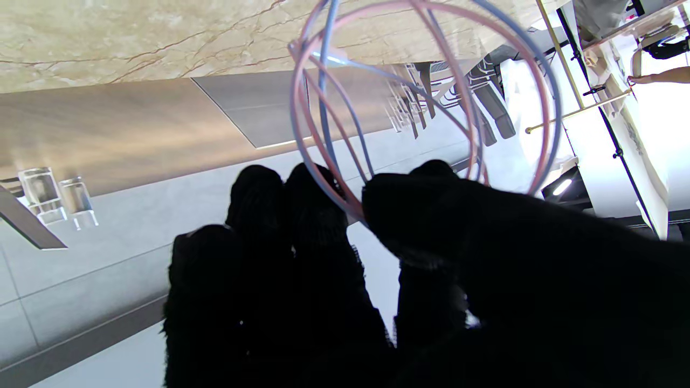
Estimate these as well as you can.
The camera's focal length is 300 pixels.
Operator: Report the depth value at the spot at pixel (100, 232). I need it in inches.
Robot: Depth: 14.2 inches.
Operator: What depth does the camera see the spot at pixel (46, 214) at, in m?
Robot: The depth is 0.335 metres.
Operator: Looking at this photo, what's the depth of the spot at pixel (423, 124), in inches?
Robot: It's about 32.6 inches away.
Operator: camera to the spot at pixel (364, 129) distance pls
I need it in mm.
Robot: Somewhere near 668 millimetres.
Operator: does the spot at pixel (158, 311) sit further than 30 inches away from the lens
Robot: No.
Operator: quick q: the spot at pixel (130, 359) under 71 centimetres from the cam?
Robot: Yes.
